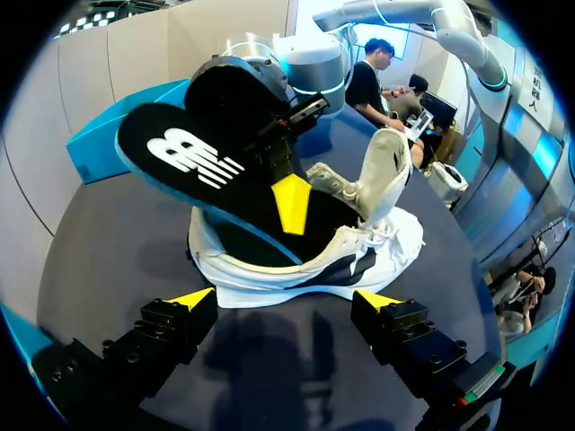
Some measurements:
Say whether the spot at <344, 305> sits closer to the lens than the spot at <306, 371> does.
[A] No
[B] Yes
[A]

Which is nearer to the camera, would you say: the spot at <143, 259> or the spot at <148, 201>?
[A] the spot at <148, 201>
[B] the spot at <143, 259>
[B]

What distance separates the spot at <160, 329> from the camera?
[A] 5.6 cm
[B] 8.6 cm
[A]

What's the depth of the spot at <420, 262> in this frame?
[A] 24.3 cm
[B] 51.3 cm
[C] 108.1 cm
[A]

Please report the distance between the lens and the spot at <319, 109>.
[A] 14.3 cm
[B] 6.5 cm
[A]

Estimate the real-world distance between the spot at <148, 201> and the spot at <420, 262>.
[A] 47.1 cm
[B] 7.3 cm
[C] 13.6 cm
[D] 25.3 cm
[A]

